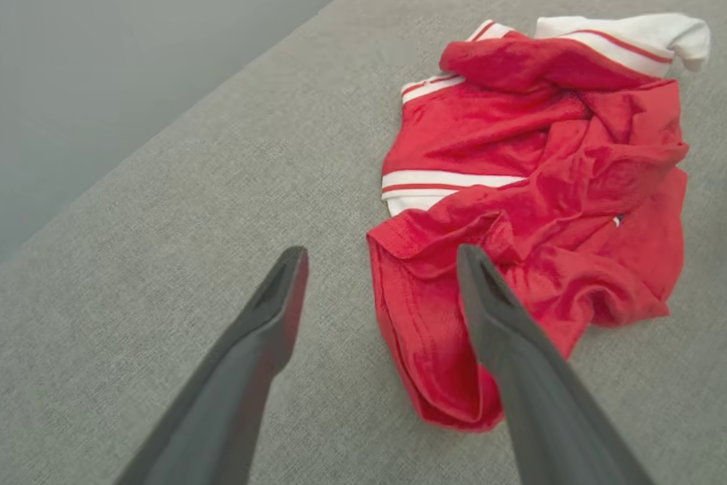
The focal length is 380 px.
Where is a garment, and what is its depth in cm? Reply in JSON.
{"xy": [571, 223], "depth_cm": 20.6}
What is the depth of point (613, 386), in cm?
20.2
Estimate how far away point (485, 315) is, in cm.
8.1
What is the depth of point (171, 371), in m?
0.22
